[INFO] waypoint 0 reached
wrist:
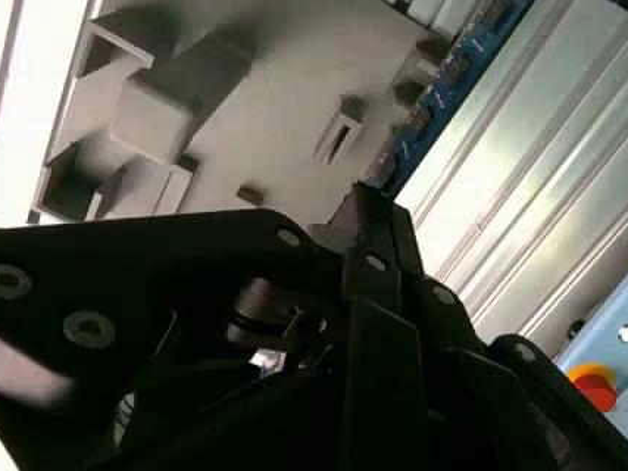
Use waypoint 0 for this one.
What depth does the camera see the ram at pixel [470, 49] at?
about 158 mm
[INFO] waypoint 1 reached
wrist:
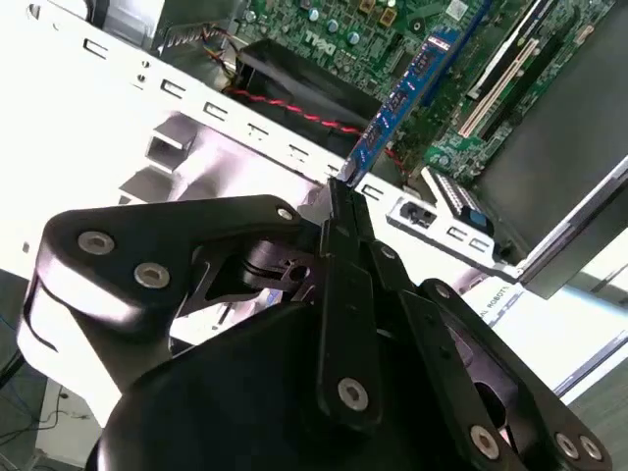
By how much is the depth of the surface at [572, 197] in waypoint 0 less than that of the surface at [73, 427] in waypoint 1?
1446 mm
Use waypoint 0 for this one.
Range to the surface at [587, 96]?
about 344 mm
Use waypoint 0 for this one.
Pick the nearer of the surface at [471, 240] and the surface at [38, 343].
the surface at [38, 343]
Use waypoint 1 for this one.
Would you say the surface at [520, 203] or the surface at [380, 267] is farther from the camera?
the surface at [520, 203]
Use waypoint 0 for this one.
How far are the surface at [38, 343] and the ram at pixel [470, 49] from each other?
about 132 mm
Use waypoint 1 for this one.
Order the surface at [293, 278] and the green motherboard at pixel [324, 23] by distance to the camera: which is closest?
the surface at [293, 278]
